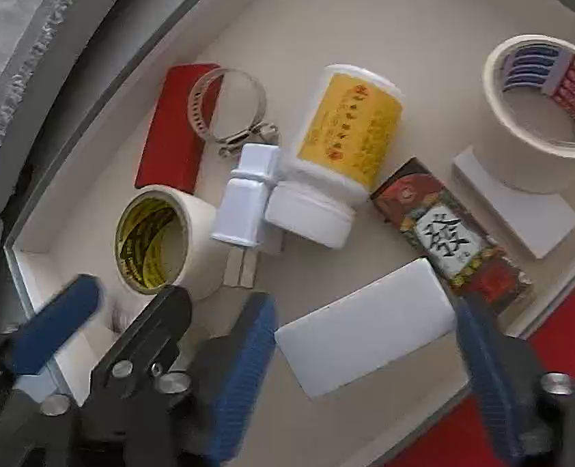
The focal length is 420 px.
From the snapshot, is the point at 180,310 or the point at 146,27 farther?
the point at 146,27

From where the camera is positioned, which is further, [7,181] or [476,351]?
[7,181]

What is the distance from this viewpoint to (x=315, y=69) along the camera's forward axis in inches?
7.40

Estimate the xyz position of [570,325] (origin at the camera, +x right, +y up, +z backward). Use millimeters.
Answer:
(107, -39, -134)

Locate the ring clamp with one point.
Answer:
[226, 110]

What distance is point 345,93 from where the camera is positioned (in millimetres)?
139

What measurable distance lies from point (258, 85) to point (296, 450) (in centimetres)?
17.1

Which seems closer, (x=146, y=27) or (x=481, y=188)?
(x=481, y=188)

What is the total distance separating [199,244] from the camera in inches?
6.51

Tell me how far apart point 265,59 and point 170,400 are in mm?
171

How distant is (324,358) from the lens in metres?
0.12

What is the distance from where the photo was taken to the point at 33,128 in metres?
0.75

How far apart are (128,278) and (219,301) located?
0.04 m

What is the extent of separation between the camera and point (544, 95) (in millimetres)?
144

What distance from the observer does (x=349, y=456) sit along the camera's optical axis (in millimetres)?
160

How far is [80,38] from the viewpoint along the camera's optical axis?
28.23 inches

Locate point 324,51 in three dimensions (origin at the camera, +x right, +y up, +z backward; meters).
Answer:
(0.015, 0.086, -0.188)

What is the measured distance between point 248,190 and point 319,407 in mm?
94

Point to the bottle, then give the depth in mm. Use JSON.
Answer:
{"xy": [342, 151], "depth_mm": 139}
